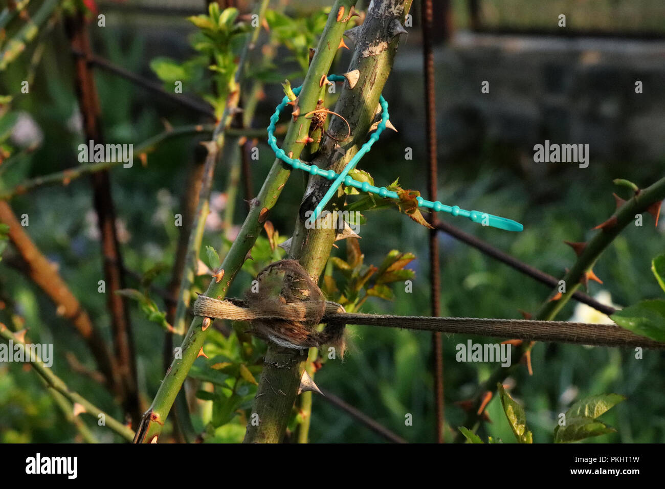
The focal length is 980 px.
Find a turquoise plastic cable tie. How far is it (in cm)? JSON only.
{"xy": [363, 184], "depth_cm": 30.9}
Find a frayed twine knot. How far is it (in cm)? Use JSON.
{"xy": [283, 309], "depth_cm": 30.9}
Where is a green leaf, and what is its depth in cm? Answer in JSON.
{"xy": [594, 406], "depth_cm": 31.1}
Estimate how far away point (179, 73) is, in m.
0.452
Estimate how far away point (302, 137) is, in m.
0.314
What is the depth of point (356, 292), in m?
0.360
